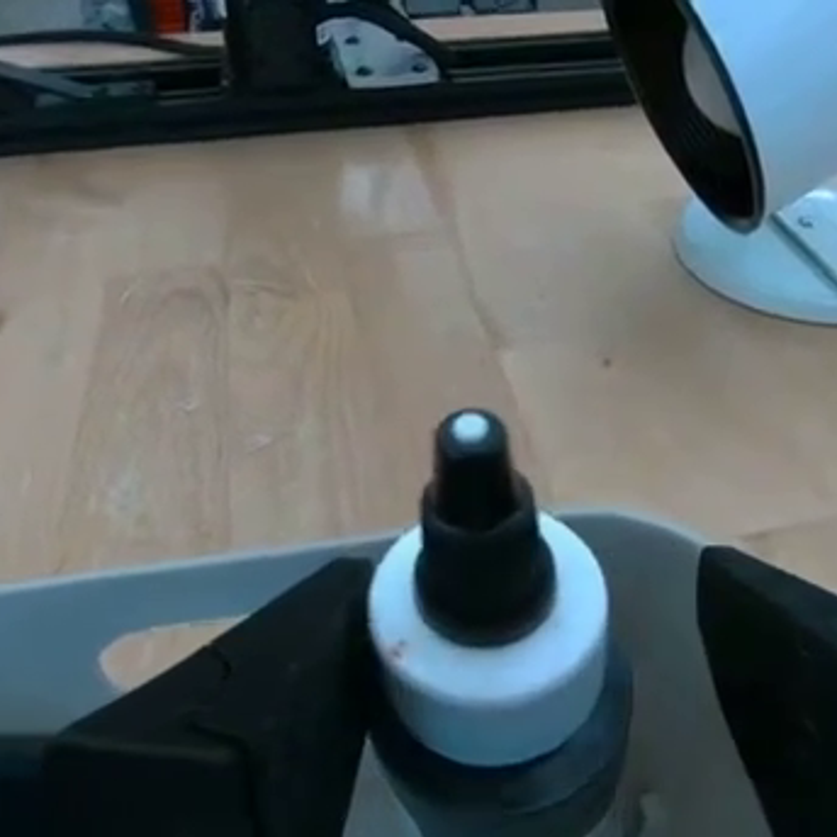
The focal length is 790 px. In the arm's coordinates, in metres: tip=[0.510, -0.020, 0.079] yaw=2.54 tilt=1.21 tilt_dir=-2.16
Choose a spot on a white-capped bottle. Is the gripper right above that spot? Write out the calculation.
White-capped bottle: at (482, 607)
Spot straight below the gripper: (522, 835)
Offset right in the image ≈ -0.008 m
Offset up in the image ≈ -0.020 m, after correcting for the viewing angle (in raw pixels, the point is above the landing spot)
Image right, in the arm's axes = (cos(yaw), sin(yaw)) = (cos(2.54), sin(2.54)) = (-0.824, 0.566)
Image up, in the arm's axes = (-sin(yaw), cos(yaw)) = (-0.566, -0.824)
Move = offset right × image right + offset up × image up = -0.008 × (-0.824, 0.566) + (-0.020) × (-0.566, -0.824) = (0.018, 0.012) m
New position = tip + move = (0.510, -0.020) + (0.018, 0.012) = (0.528, -0.008) m
Length of the move = √(0.018² + 0.012²) = 0.022 m
Lined up (within 0.02 m)? 0.022 ≥ 0.02, so no
